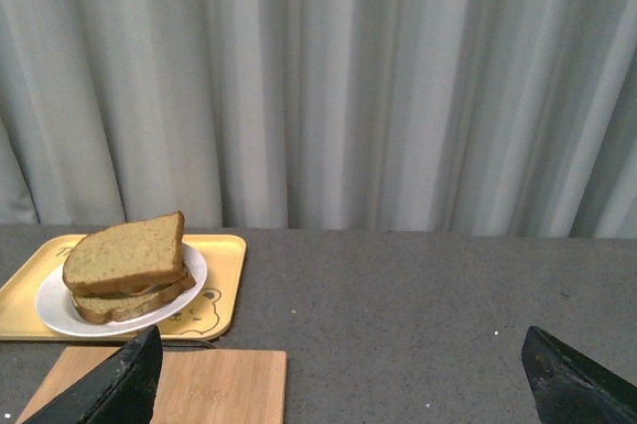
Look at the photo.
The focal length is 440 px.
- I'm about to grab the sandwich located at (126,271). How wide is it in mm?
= 136
